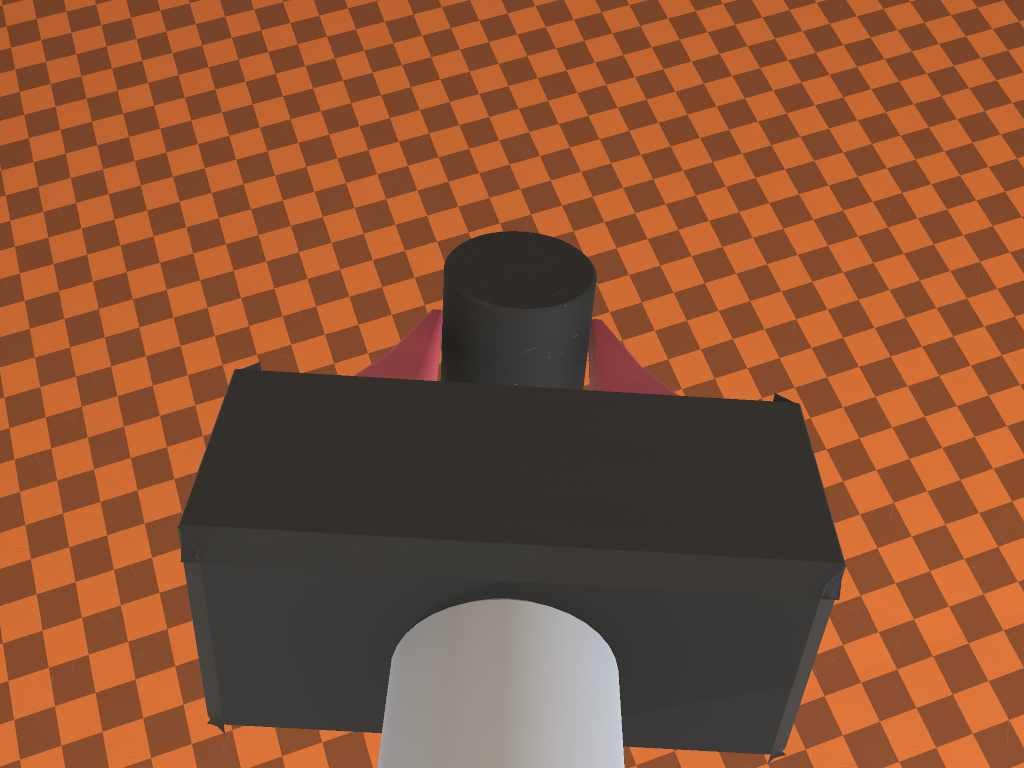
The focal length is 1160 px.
Operator: What's the distance from my viewpoint to point (104, 519)? Measure in m.
Robot: Around 1.320 m
Operator: So which is further, point (292, 577) or the cylinder @ (517, 311)?
Robot: The cylinder @ (517, 311)
Operator: What's the range from the camera to point (926, 251)? Measure in m.
Robot: Around 1.482 m
Operator: Which is at less depth: point (187, 698) or point (475, 696)?
Robot: Point (475, 696)
Operator: How far from the camera would you say point (282, 708) is? Measure in m.
Robot: Around 0.243 m
Operator: So how far away from us is point (921, 318) in this picture? Measure in m.
Robot: Around 1.437 m
